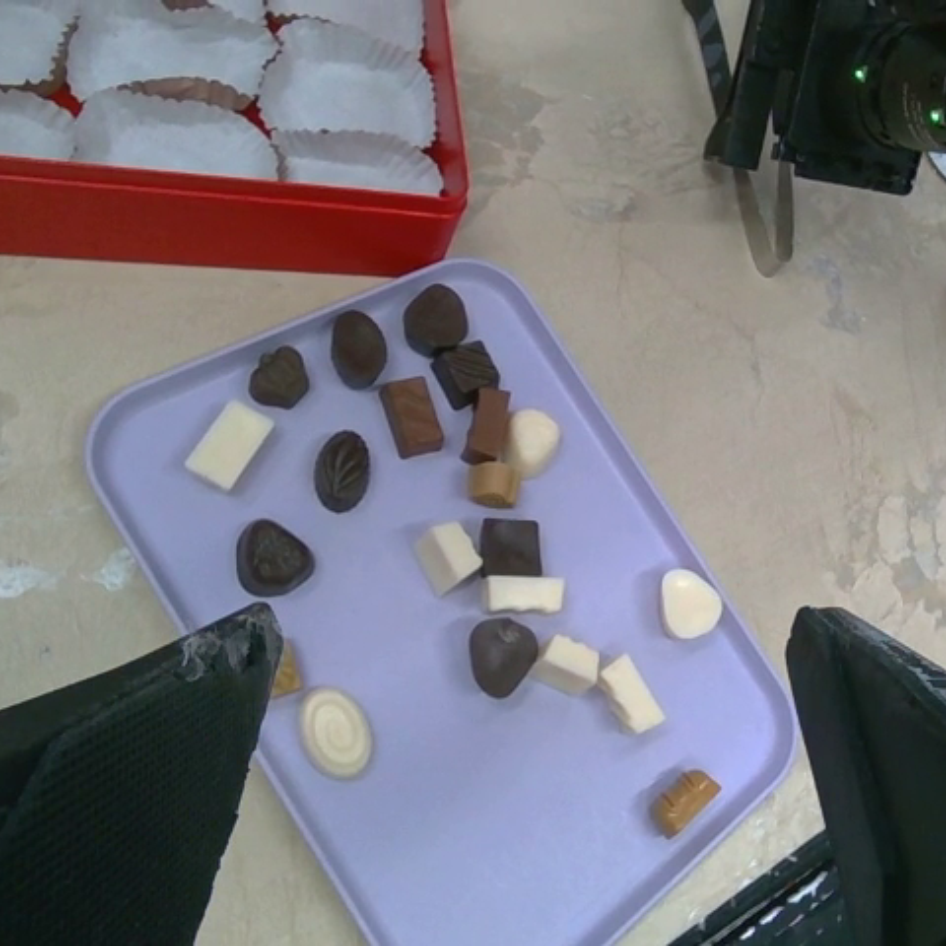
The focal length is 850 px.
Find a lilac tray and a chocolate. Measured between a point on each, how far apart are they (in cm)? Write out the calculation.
Lilac tray: at (487, 842), depth ≈ 35.9 cm
Chocolate: at (499, 641), depth ≈ 36.5 cm
Gap in the image plane ≈ 8.5 cm
Depth gap = 36.5 − 35.9 = 0.6 cm
Total distance = √(gap in the image plane² + depth gap²) = √(8.5² + 0.6²) = 8.5 cm
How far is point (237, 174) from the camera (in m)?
0.395
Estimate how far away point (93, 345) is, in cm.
36.4
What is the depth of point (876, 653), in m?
0.119
